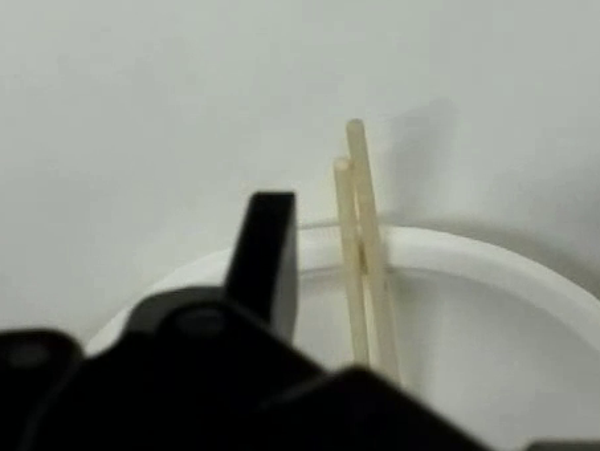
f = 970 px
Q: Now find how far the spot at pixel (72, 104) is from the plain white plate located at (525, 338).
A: 6.5 inches
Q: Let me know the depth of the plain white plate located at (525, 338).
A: 12.9 inches
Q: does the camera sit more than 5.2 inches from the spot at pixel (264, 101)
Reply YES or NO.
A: YES
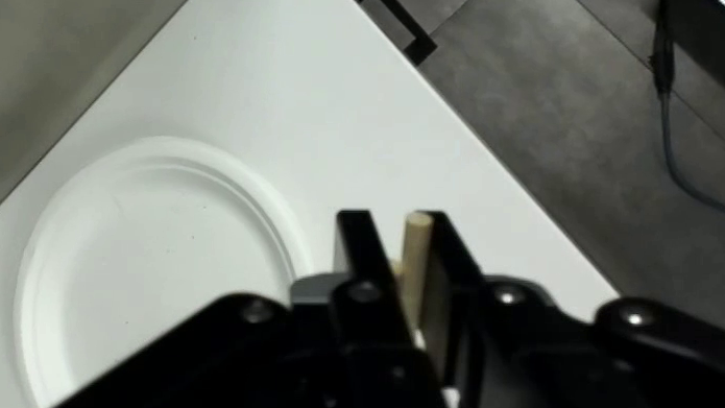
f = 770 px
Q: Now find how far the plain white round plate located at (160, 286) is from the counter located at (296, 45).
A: 6.8 inches
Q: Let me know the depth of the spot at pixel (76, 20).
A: 17.0 inches
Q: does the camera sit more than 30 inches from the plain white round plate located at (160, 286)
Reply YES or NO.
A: NO
